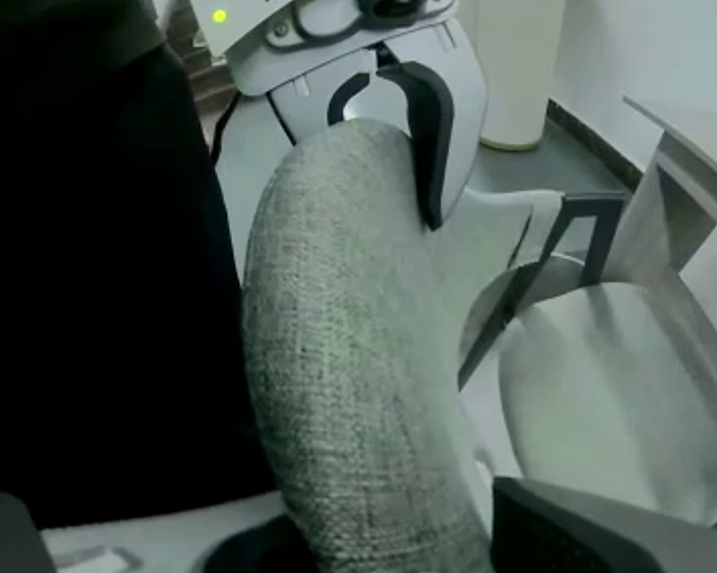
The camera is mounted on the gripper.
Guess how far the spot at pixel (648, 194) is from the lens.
0.413 meters.
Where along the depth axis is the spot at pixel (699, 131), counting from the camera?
0.269 meters.
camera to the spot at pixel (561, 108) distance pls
1.169 meters.
